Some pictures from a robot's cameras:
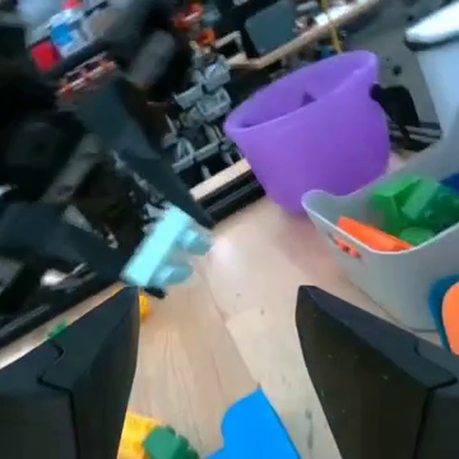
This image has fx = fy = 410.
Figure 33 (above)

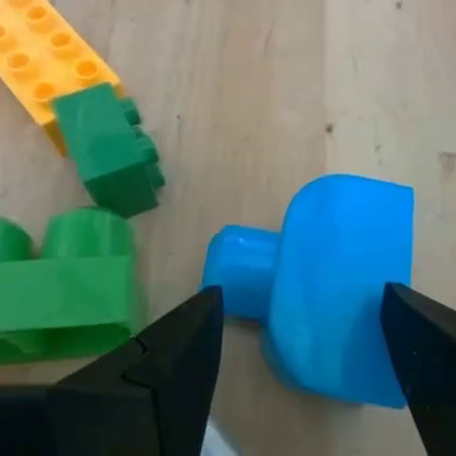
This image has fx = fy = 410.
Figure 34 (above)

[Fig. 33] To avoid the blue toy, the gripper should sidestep right.
